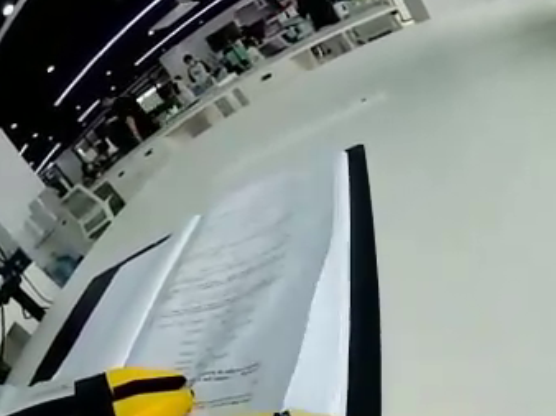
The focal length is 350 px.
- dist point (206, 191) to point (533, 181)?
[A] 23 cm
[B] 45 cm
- B
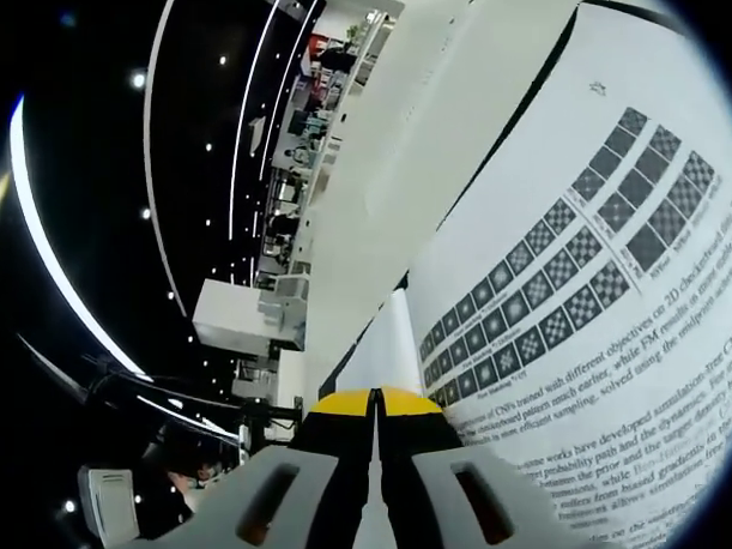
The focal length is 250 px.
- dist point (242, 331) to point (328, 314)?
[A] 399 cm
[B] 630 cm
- A
